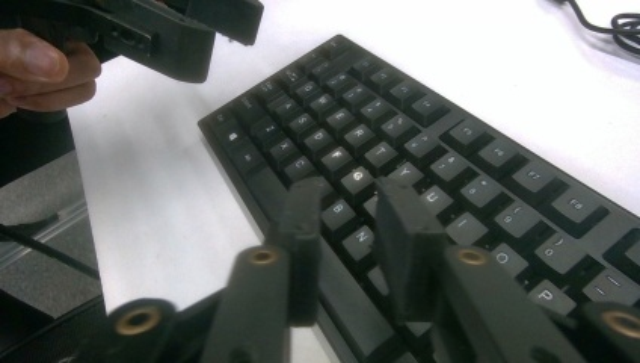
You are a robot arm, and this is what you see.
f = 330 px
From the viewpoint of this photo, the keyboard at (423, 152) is 16.7 cm away.
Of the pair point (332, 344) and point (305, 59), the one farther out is point (305, 59).
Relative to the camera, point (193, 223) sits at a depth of 20.0 cm.
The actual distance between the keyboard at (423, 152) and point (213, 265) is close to 12.7 cm.
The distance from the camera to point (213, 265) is 18.0 cm.
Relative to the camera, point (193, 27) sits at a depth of 12.7 cm.
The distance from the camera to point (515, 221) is 13.6 cm.
